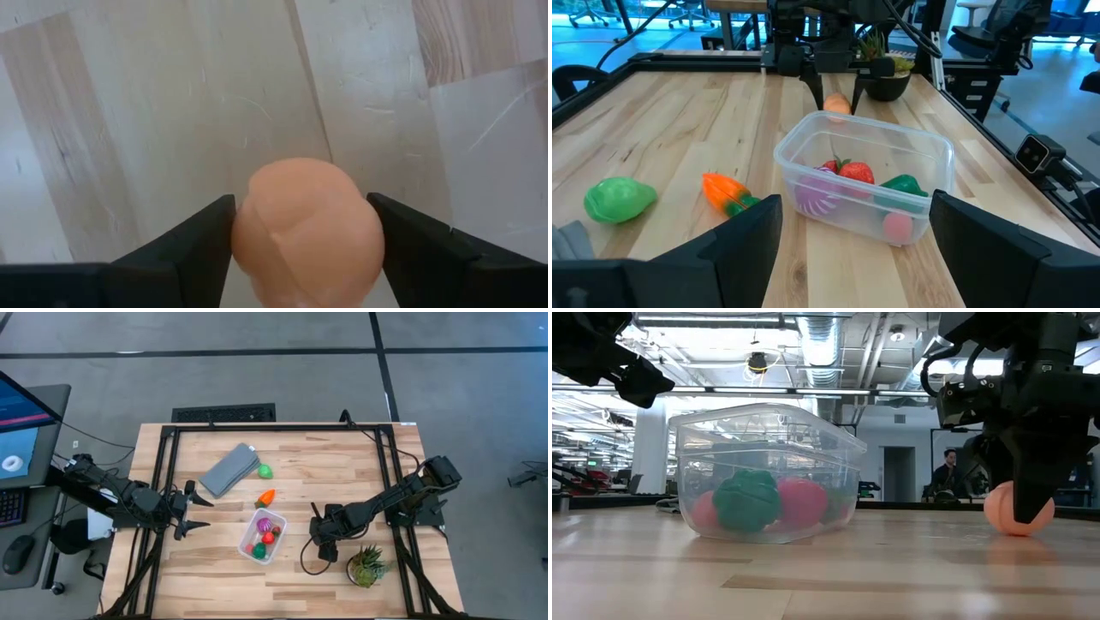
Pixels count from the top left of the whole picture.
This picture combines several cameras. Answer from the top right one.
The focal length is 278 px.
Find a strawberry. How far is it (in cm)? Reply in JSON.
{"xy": [857, 171], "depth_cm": 32.4}
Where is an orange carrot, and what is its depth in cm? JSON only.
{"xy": [727, 190], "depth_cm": 30.2}
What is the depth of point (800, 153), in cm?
32.6
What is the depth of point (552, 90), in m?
0.588
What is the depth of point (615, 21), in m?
3.895
